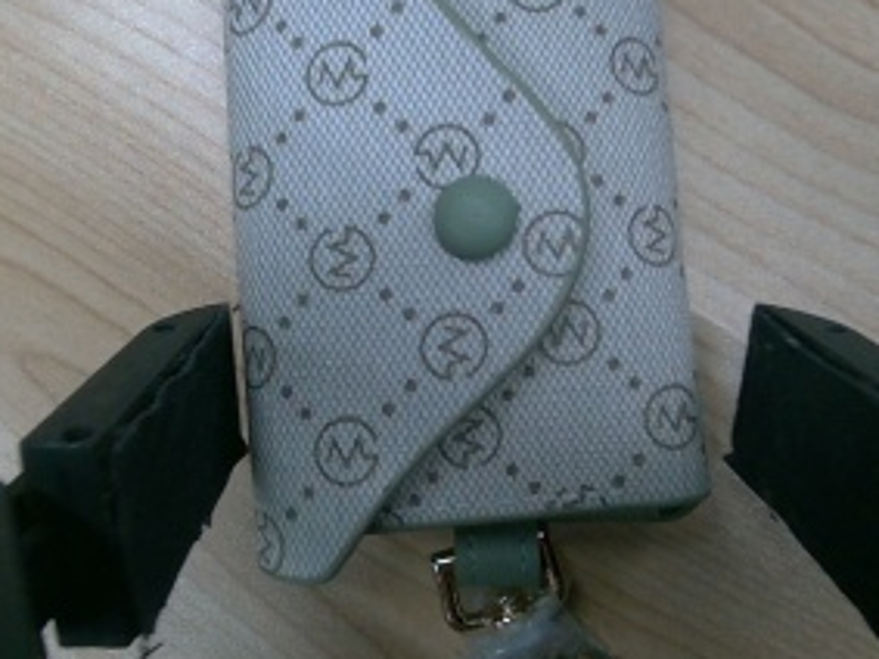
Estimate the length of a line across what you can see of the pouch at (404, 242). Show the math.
True size ≈ 5.8 cm
Endpoints: (242, 255), (678, 222)
Size in the image = √((678 - 242)² + (255 - 222)²) = 437 px
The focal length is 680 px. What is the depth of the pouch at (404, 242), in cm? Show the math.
Distance = focal length · true size / size in the image = 680 · 5.8 / 437 = 9.0 cm
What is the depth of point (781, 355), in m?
0.08
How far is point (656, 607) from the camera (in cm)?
10.6
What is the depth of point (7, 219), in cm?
11.4
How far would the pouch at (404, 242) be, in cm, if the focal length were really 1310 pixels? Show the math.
Distance = focal length · true size / size in the image = 1310 · 5.8 / 437 = 17.4 cm
